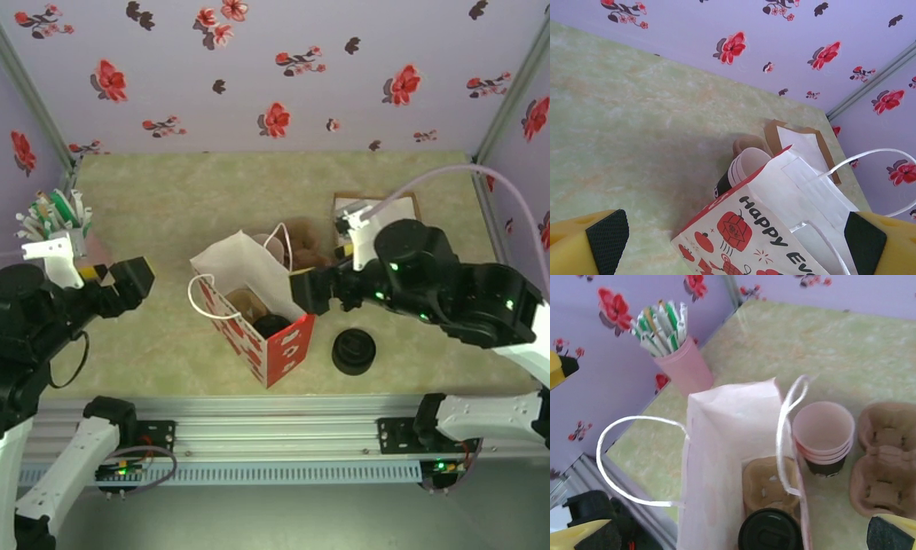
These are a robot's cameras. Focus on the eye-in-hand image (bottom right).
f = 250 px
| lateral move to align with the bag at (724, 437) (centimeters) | left by 2.4 |
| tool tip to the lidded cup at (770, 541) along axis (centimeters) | 16.8 |
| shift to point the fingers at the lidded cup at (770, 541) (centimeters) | right by 4.0, down by 19.7 |
